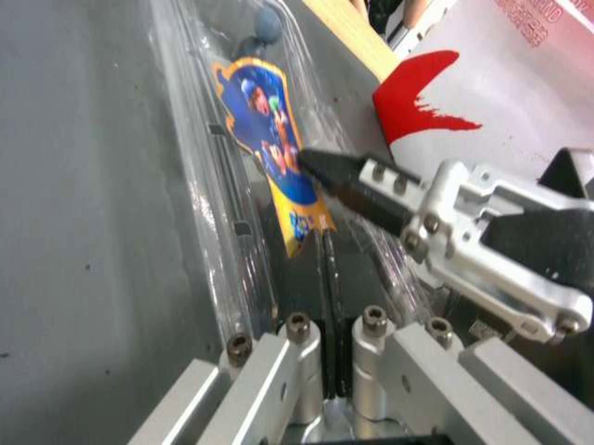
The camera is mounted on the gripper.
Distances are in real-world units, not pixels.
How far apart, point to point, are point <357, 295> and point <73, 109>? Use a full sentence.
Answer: The Euclidean distance from point <357, 295> to point <73, 109> measures 4.7 inches.
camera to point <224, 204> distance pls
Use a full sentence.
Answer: The estimated depth of point <224, 204> from the camera is 5.6 inches.
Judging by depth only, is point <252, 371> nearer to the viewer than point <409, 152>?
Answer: yes
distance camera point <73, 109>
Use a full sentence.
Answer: Measured from the camera, point <73, 109> is 4.5 inches away.
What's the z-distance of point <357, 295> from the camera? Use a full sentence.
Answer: The camera's distance to point <357, 295> comes out to 4.0 inches.
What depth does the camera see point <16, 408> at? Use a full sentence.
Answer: Along the camera's viewing axis, point <16, 408> is 2.9 inches out.
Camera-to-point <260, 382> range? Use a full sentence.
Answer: The camera's distance to point <260, 382> comes out to 2.8 inches.
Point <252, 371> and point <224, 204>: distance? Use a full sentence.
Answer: Point <252, 371> and point <224, 204> sit about 3.1 inches from each other.
